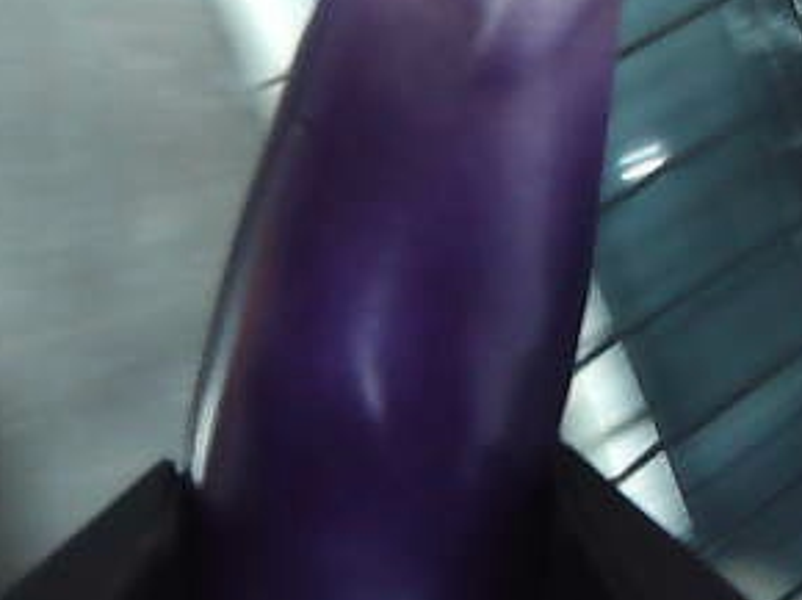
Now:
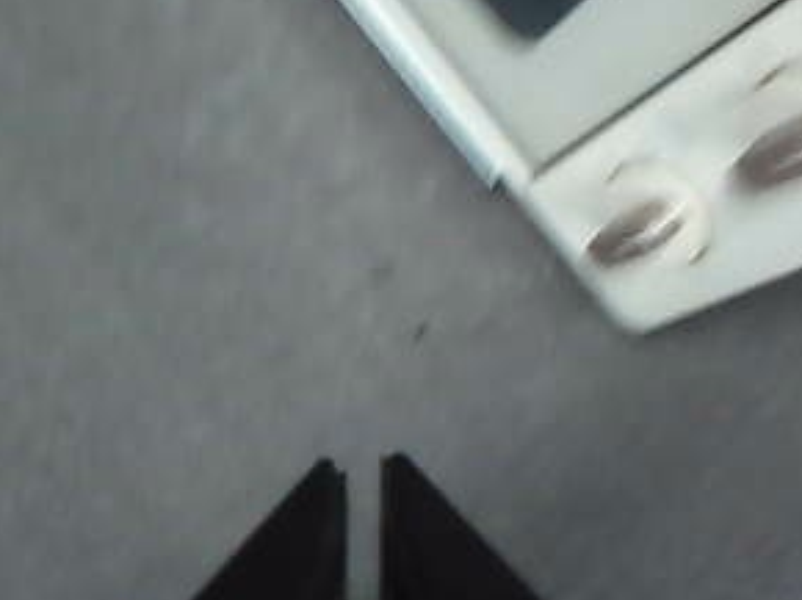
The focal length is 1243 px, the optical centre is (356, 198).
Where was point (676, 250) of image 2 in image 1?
out of view
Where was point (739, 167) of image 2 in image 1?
out of view
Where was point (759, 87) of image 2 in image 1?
out of view
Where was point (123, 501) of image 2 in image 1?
out of view
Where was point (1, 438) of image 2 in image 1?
out of view
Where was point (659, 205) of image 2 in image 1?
out of view
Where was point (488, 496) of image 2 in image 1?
out of view
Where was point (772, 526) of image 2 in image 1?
out of view
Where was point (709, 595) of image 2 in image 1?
out of view
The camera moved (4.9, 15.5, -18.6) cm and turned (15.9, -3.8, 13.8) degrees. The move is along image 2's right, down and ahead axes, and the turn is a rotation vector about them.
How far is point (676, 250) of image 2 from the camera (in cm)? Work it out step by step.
In image 1: out of view, so can't triangulate
Estimated depth ≈ 38.7 cm
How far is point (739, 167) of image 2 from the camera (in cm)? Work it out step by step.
In image 1: out of view, so can't triangulate
Estimated depth ≈ 34.8 cm
